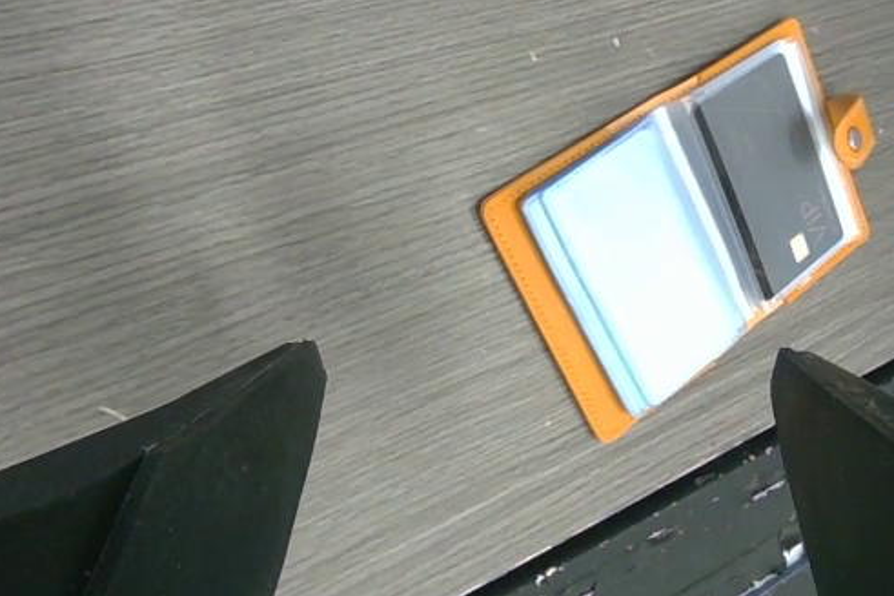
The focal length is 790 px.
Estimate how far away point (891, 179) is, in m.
0.361
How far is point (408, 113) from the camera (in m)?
0.252
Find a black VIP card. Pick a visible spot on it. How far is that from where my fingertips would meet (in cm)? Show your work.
Where the fingertips would meet: pixel (541, 362), depth: about 14.9 cm
Black VIP card: pixel (754, 126), depth: about 30.6 cm
Ahead = object depth - fingertip depth = 30.6 - 14.9 = 15.7 cm
Right of the fingertips: about 7.9 cm
Down from the fingertips: about -7.2 cm
Total distance = sqrt(ahead^2 + right^2 + down^2) = sqrt(15.7^2 + 7.9^2 + (-7.2)^2) = 19.0 cm
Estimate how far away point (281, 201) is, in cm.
23.6
